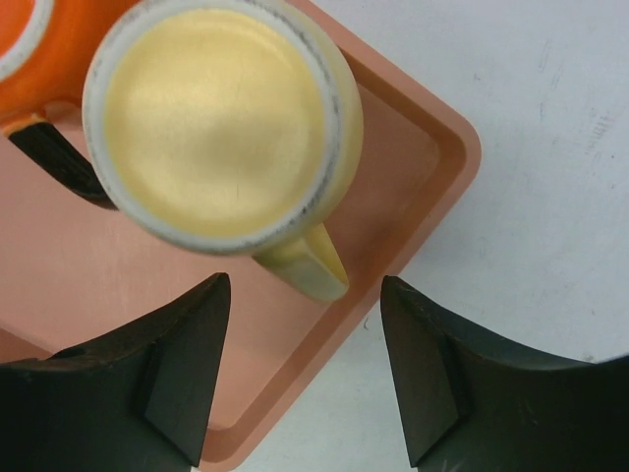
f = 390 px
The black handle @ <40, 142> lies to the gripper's left.
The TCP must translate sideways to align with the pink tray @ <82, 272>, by 118 mm left.
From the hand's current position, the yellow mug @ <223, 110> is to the left.
